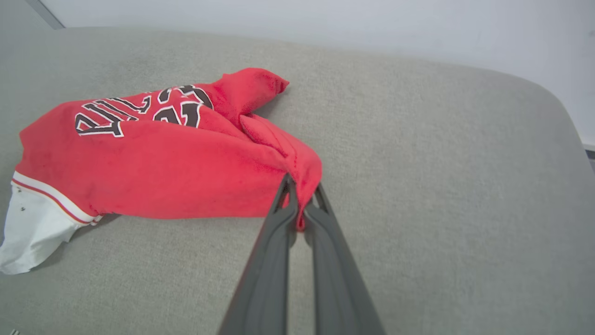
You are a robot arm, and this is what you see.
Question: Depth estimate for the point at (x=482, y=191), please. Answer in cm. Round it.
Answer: 26 centimeters

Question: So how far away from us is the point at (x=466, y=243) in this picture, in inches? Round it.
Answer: 9 inches

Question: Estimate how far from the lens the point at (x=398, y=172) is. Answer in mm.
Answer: 269 millimeters

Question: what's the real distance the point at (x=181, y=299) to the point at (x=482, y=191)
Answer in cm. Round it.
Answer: 35 centimeters

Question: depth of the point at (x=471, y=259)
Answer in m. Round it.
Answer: 0.23 meters

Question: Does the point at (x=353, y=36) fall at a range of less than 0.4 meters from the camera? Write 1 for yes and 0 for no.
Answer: 0

